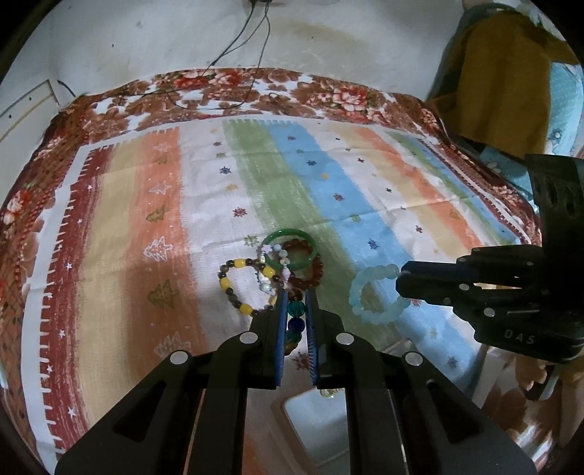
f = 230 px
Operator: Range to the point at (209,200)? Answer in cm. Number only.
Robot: 34.4
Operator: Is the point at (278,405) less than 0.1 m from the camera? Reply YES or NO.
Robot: NO
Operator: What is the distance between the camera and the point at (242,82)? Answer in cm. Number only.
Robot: 71.1
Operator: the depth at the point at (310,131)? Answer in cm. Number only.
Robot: 59.1
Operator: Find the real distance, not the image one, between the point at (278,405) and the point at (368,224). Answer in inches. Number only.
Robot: 12.7
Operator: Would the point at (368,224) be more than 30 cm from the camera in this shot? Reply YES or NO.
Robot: YES
